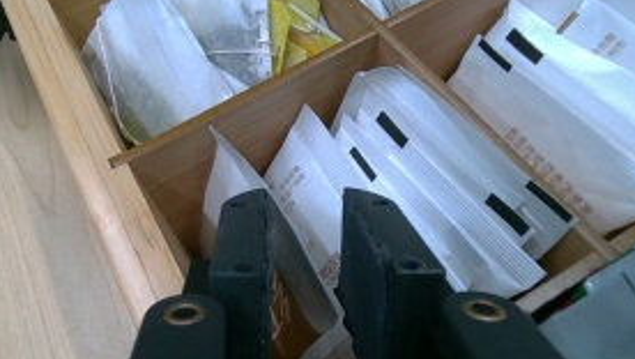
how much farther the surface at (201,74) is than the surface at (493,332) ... 6.4 cm
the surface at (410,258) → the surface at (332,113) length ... 6.5 cm
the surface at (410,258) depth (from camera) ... 7.5 cm
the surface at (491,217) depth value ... 10.4 cm
